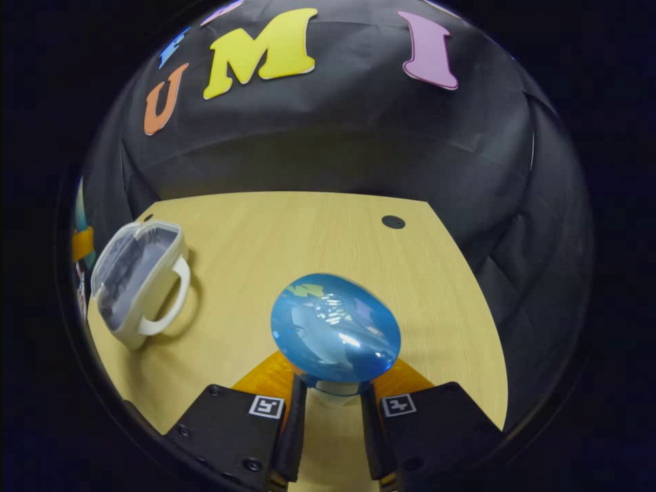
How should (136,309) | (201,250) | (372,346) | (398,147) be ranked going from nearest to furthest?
(372,346), (136,309), (201,250), (398,147)

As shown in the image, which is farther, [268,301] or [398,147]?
[398,147]

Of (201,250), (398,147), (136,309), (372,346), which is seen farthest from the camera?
(398,147)

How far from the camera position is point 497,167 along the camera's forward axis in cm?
53.7

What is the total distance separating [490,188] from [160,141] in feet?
3.63

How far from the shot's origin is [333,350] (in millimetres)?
67

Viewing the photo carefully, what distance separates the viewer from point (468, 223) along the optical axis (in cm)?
71.2

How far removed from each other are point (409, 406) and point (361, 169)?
627 millimetres

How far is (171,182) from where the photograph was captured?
24.29 inches

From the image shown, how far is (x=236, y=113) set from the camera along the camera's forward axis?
47.9 centimetres

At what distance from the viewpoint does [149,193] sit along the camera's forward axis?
0.61 meters

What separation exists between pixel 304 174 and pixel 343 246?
32.2 centimetres

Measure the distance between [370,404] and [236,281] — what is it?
307 millimetres

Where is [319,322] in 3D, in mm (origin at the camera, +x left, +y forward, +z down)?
(3, 73, 30)

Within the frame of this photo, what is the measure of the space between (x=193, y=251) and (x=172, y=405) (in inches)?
12.96

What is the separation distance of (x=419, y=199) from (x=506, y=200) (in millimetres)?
371

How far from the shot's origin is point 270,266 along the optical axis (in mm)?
360

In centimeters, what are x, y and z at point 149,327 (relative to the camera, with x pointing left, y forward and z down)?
(25.6, 22.2, 12.3)

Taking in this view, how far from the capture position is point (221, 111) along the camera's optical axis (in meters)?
0.47

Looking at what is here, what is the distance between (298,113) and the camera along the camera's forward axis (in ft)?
1.58

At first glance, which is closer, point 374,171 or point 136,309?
point 136,309

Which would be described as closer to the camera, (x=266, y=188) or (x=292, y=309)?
(x=292, y=309)

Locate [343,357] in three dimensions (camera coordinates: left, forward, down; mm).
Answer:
(-5, 66, 42)
